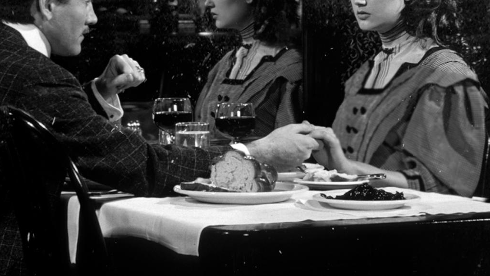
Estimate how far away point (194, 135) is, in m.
4.869
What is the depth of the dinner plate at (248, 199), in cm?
362.5
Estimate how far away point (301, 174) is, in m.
4.645
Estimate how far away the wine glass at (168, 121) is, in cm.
501.3
